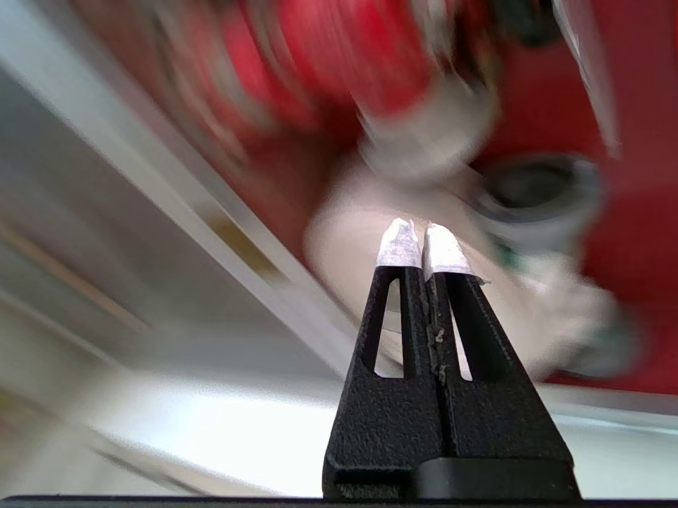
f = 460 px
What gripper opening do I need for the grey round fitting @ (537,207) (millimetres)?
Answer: 103 millimetres
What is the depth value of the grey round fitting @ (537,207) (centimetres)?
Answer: 38.2 centimetres
